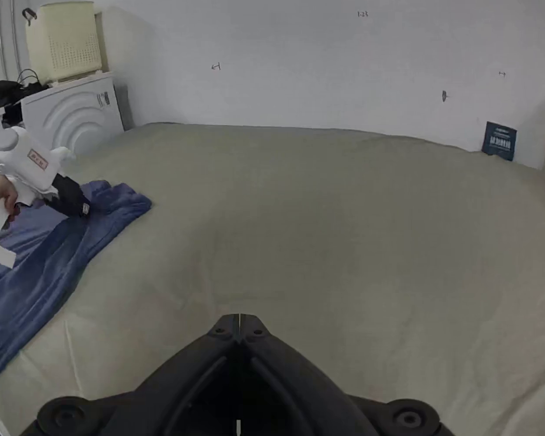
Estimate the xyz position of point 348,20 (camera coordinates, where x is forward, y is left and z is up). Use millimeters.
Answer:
(714, -311, 728)

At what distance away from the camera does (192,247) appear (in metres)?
0.36

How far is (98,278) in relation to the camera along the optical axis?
0.30m

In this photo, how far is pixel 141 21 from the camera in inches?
35.17

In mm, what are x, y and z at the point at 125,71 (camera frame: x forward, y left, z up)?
(1086, 822, 848)

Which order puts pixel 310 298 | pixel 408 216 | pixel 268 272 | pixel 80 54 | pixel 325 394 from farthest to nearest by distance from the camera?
pixel 80 54 → pixel 408 216 → pixel 268 272 → pixel 310 298 → pixel 325 394

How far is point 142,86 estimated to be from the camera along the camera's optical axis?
1.12 m

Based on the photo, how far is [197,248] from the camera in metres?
0.36

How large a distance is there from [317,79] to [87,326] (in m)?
1.03

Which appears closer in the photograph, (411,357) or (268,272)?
(411,357)

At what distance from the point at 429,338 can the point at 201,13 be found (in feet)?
4.25

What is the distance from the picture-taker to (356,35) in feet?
2.43

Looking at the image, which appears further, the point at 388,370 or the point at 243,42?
the point at 243,42

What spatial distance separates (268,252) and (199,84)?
1027mm

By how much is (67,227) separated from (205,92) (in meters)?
0.94

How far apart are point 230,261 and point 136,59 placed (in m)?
1.34

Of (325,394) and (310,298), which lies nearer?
(325,394)

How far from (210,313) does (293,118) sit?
0.93 meters

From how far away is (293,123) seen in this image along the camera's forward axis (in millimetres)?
1018

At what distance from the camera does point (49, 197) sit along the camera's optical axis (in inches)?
11.04

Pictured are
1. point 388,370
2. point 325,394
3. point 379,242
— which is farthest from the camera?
point 379,242

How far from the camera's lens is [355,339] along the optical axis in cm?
23.6

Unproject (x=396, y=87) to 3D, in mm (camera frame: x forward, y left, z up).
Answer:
(806, -492, 492)
